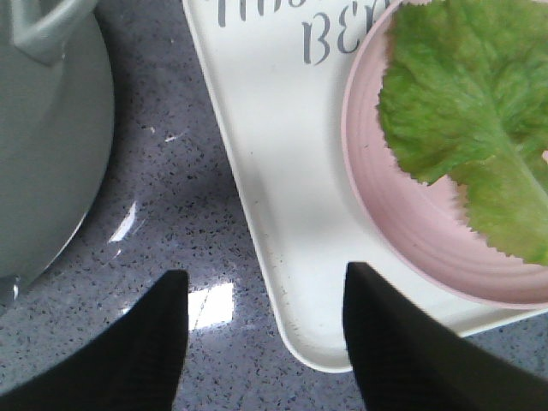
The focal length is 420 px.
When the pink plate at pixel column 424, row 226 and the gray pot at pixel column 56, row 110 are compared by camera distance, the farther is the pink plate.
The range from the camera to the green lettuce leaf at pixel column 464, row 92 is 23.1 centimeters.
